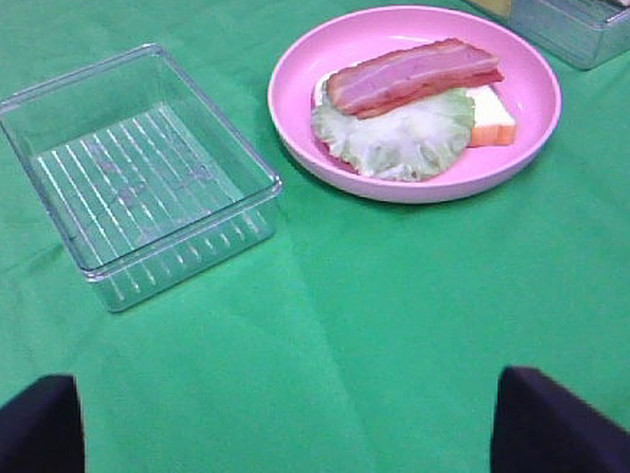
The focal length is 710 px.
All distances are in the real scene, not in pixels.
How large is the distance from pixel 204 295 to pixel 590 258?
0.24 meters

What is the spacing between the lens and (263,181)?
1.480 ft

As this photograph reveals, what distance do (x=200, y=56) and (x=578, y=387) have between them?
1.315ft

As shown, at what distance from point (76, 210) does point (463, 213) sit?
26.7cm

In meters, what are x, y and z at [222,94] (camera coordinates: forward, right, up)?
(0.576, -0.076, 0.116)

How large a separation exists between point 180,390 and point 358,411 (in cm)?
10.1

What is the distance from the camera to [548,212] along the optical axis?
482mm

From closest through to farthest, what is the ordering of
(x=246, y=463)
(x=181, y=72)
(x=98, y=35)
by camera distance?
(x=246, y=463), (x=181, y=72), (x=98, y=35)

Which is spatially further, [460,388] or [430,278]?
[430,278]

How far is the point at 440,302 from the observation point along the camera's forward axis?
436mm

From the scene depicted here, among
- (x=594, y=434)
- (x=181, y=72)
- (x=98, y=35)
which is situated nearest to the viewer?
(x=594, y=434)

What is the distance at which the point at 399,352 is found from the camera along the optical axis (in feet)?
1.36

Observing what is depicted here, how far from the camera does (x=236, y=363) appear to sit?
1.349 feet

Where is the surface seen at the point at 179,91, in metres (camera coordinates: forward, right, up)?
(0.529, -0.102, 0.109)

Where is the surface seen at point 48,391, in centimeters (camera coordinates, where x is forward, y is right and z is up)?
(10.6, -4.0, -2.3)

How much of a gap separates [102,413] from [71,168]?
8.15 inches

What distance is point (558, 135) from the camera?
0.53 metres

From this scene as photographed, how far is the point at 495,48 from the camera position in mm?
568

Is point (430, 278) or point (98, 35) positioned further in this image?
point (98, 35)

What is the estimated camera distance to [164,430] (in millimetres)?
385

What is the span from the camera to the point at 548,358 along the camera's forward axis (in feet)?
1.34

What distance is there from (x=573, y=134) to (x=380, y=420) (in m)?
0.27

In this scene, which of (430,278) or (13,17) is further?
(13,17)
